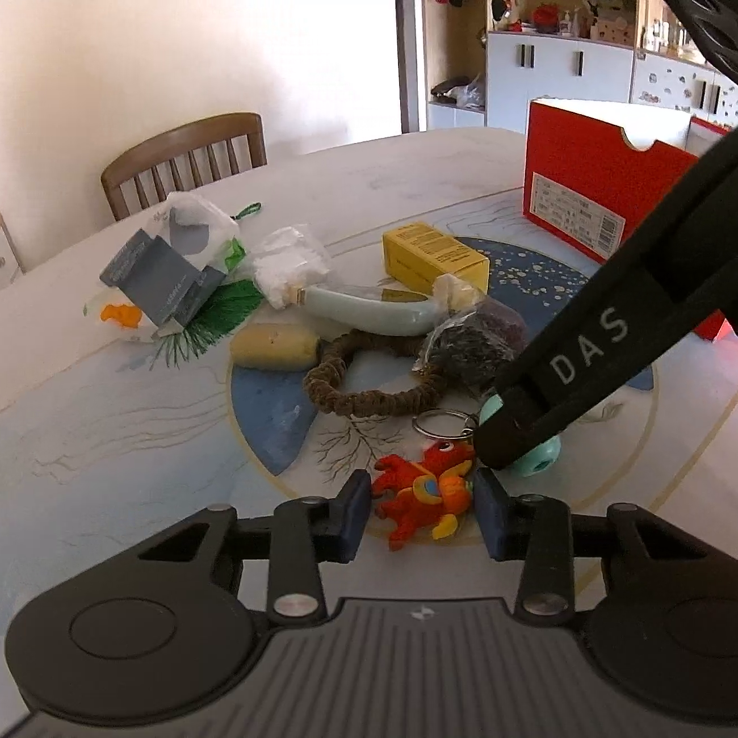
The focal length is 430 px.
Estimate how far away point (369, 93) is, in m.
1.144
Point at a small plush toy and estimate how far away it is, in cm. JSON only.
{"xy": [433, 493], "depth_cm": 14.8}
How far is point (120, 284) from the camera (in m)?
0.223
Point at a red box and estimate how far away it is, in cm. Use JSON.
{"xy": [600, 162], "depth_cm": 25.5}
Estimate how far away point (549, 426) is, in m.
0.087
